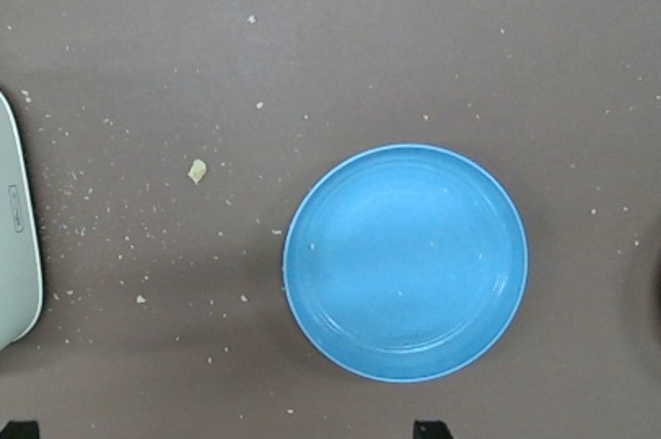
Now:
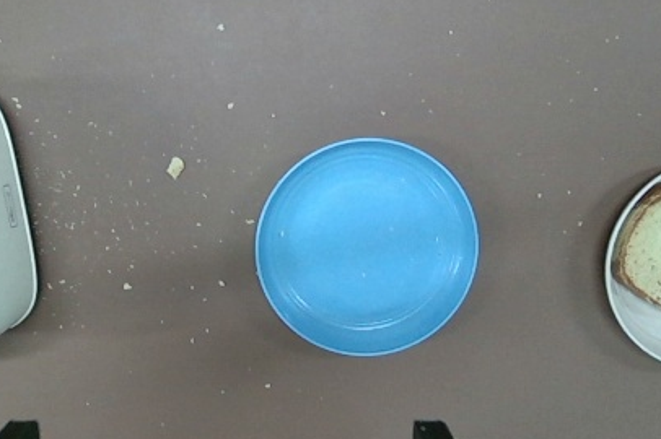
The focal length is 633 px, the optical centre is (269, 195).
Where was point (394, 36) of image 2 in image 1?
[441, 34]
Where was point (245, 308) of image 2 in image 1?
[268, 326]
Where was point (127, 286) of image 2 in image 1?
[141, 299]
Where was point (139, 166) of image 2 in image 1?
[157, 169]
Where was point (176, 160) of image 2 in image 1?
[198, 162]
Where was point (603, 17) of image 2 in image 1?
out of view
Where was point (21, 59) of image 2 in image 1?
[33, 48]
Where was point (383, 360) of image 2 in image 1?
[417, 386]
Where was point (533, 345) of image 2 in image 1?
[581, 374]
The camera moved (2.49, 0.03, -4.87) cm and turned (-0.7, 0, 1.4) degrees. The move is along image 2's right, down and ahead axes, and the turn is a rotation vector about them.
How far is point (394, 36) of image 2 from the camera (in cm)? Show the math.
Match in image 1: (441, 34)
Lens distortion: small
With the camera's turn undone = (441, 34) rotated by (0.7, 0, -1.4) degrees = (437, 22)
Disparity in x = 437 - 394 = 43 px
Pixels from centre = 437 - 269 = 168 px
Depth = (focal length × move right - pixels from centre × move ahead) / disparity = (633 × 2.49 - 168 × (-4.87)) / 43 = (1576.17 - (-818.16)) / 43 = 2394.33 / 43 = 55.7 cm
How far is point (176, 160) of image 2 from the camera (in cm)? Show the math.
Match in image 1: (198, 162)
Lens distortion: small
With the camera's turn undone = (198, 162) rotated by (0.7, 0, -1.4) degrees = (197, 156)
Disparity in x = 197 - 176 = 21 px
Pixels from centre = 197 - 269 = -72 px
Depth = (focal length × move right - pixels from centre × move ahead) / disparity = (633 × 2.49 - (-72) × (-4.87)) / 21 = (1576.17 - 350.64) / 21 = 1225.53 / 21 = 58.4 cm
